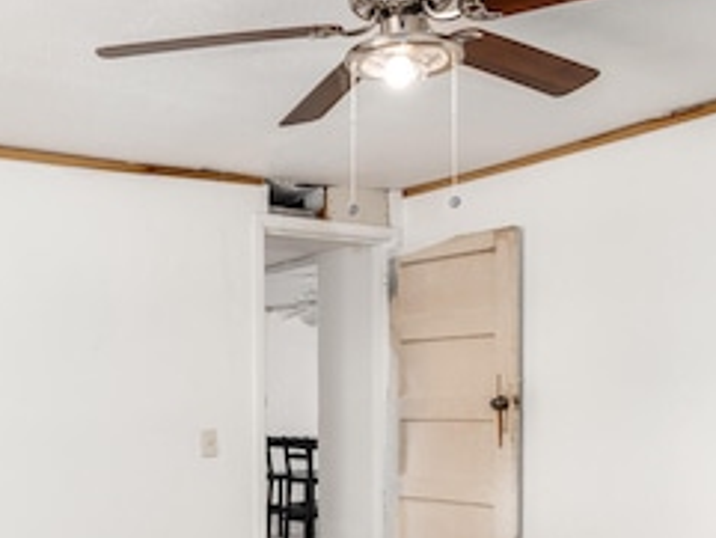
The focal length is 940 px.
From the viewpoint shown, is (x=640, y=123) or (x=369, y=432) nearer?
(x=640, y=123)

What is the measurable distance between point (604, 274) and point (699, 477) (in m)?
0.90

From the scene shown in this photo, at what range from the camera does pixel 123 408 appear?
376 cm

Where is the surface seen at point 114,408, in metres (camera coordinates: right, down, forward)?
(-1.00, 0.57, 3.74)

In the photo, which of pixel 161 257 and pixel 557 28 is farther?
pixel 161 257

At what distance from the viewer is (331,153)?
158 inches

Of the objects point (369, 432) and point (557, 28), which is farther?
point (369, 432)

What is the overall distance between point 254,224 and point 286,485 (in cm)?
436

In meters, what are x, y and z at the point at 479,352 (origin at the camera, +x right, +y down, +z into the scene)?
(0.53, 0.39, 4.29)

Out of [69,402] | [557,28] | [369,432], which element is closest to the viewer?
[557,28]

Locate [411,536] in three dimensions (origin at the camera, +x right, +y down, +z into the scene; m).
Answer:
(0.26, 1.30, 4.47)

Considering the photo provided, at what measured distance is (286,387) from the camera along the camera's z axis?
984 centimetres

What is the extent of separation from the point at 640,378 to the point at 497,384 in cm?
63

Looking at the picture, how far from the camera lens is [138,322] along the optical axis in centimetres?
386

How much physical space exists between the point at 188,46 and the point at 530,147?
2298 mm

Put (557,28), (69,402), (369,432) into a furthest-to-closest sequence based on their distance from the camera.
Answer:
(369,432) → (69,402) → (557,28)

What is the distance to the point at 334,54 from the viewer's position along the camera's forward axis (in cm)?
288

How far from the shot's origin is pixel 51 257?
144 inches

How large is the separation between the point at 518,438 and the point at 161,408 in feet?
5.14

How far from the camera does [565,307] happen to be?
4.13 metres

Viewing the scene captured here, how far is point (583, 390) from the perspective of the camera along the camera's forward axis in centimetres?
400

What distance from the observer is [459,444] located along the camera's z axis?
4.33m

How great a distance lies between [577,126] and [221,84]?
1501mm
